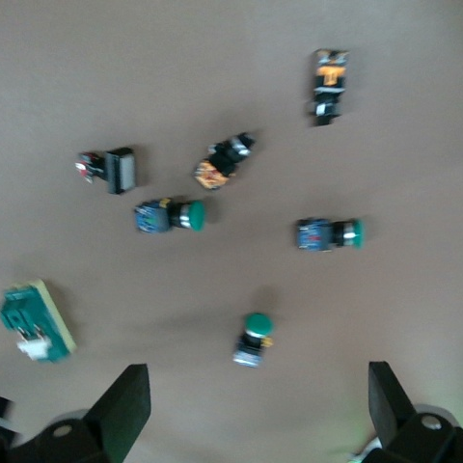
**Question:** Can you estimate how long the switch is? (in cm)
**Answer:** about 12.0 cm

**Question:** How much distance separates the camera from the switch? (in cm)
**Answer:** about 49.5 cm

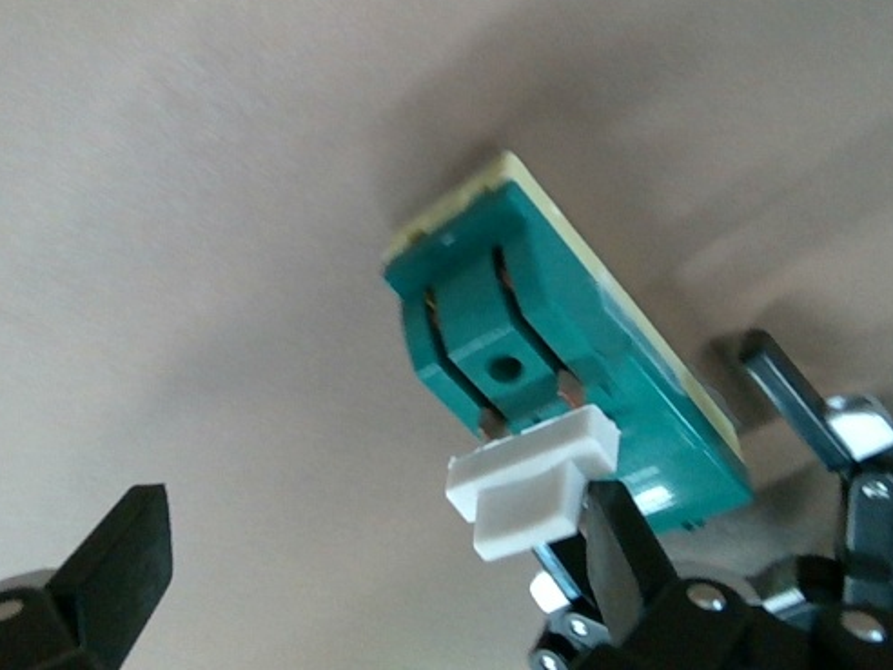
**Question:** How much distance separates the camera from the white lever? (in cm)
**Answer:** about 16.1 cm

